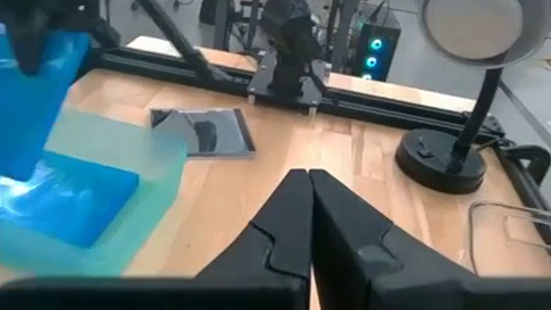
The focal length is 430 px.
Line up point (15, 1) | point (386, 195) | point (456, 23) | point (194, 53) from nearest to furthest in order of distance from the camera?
point (15, 1)
point (456, 23)
point (386, 195)
point (194, 53)

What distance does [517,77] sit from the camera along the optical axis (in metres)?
3.765

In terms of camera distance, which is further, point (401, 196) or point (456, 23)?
point (401, 196)

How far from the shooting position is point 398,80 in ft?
9.939

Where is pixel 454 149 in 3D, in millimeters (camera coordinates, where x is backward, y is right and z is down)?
(-645, 268, -10)

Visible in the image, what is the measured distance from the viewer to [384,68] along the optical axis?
2721 mm

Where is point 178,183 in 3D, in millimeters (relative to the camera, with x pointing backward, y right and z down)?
(-500, -113, 32)

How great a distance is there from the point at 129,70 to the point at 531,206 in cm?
66.9

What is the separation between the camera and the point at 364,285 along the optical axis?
2.46 inches

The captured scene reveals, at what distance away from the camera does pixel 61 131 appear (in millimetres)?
526

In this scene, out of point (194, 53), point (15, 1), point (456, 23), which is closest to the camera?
point (15, 1)

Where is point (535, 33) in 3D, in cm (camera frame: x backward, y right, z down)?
(-42.2, 25.9, -12.1)

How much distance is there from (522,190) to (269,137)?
1.216 ft

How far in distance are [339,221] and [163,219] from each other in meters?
0.423

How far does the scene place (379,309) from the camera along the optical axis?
5.7 centimetres

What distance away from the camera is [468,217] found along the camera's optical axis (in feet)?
1.847

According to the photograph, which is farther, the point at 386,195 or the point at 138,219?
the point at 386,195

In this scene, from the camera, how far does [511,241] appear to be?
0.537 metres

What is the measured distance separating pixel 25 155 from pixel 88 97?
328mm

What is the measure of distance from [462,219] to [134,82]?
553mm

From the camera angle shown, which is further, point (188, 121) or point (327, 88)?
point (327, 88)

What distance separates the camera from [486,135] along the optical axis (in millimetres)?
722

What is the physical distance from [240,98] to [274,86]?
6.3 centimetres
